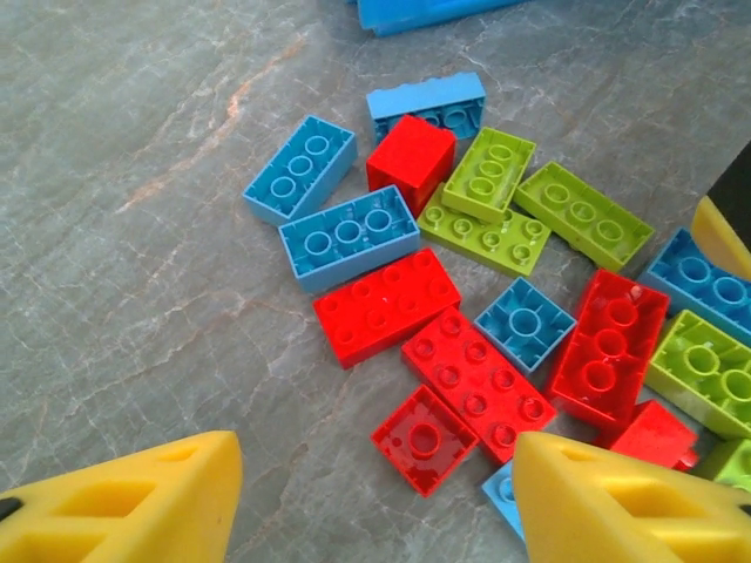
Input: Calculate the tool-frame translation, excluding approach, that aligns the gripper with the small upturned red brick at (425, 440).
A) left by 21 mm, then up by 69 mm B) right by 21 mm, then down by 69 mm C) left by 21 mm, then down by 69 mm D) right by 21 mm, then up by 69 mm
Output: B)
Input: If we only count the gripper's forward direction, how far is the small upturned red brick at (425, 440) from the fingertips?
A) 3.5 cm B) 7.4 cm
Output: B)
